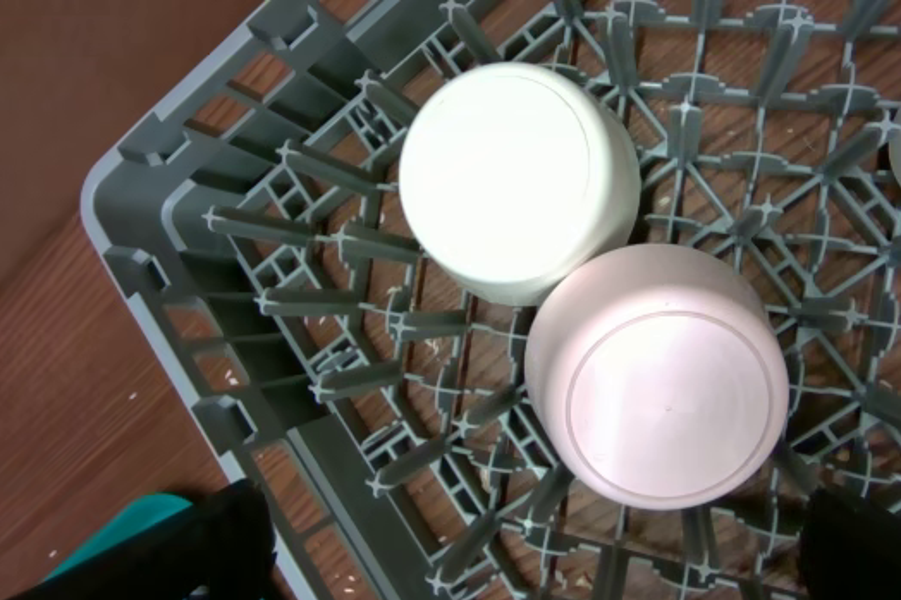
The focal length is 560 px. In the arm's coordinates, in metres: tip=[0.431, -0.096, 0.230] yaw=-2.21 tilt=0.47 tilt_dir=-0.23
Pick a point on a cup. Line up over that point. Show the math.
Cup: at (655, 377)
Where the gripper would land: (602, 396)
Offset right in the picture: about 0.021 m
Offset up in the picture: about 0.008 m
Picture right, in the arm's axes = (cos(yaw), sin(yaw)) = (cos(-2.21), sin(-2.21)) = (-0.597, -0.803)
Picture up, in the arm's axes = (-sin(yaw), cos(yaw)) = (0.803, -0.597)
Move = offset right * picture right + offset up * picture up = 0.021 * (-0.597, -0.803) + 0.008 * (0.803, -0.597) = (-0.006, -0.022) m
Goal = tip + move = (0.431, -0.096) + (-0.006, -0.022) = (0.425, -0.118) m
Length of the move = sqrt((-0.006)^2 + (-0.022)^2) = 0.023 m
Lined up already (within 0.02 m)? 0.023 >= 0.02, so no
